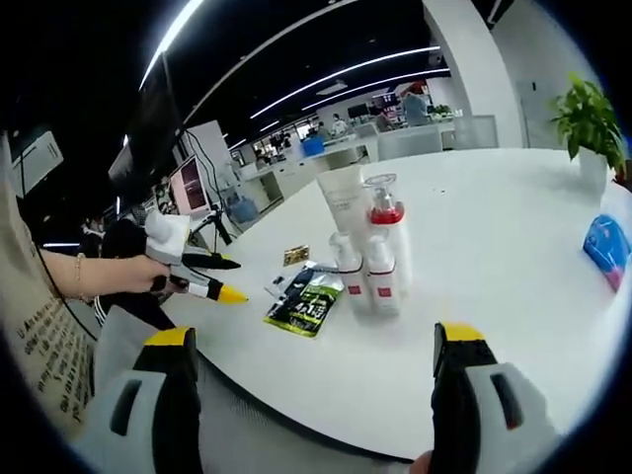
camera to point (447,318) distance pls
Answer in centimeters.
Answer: 20.3 centimeters
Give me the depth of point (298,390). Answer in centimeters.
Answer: 19.5 centimeters
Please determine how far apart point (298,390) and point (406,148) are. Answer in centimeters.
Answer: 122.5 centimeters
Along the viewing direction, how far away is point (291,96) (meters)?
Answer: 4.365 meters
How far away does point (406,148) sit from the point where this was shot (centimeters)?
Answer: 104.4 centimeters
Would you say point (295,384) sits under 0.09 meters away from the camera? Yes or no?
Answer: no
